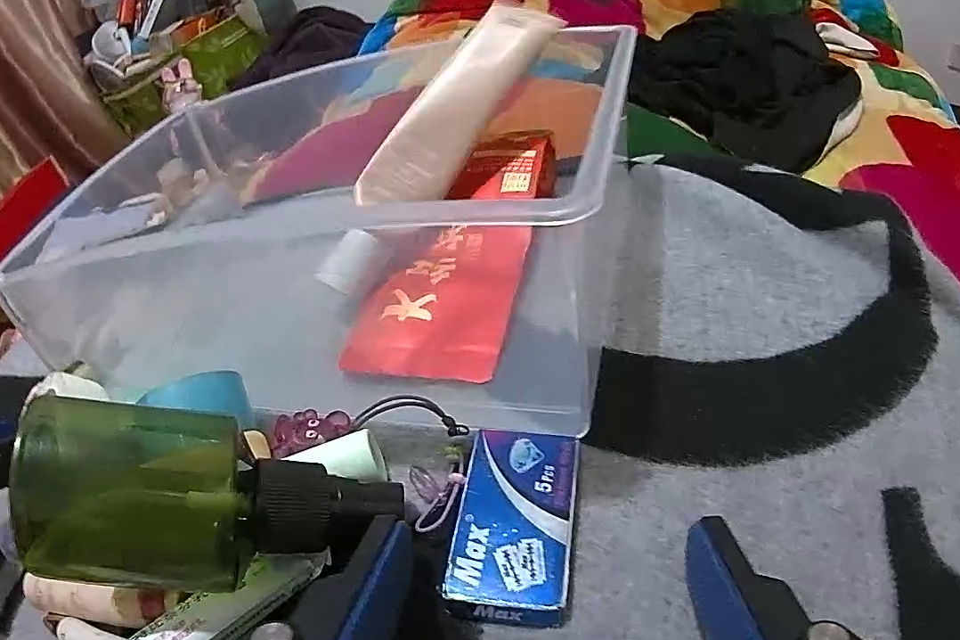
If the photo is flipped horizontally, on which side of the green bottle near [129, 496] would the beige tube appear: right or left?
Options: left | right
-> left
If the image were rotated 90 degrees counterclockwise, would the green bottle near [129, 496] be below or above the beige tube?
Options: below | above
-> below
Which of the beige tube or the green bottle near [129, 496] would a wiper moving upward from the image's bottom border reach sooner?
Options: the beige tube | the green bottle
-> the green bottle
If a robot cleared objects in order of distance from the camera, nearest first, would the beige tube be cleared before the green bottle near [129, 496]?
Options: yes | no
-> no
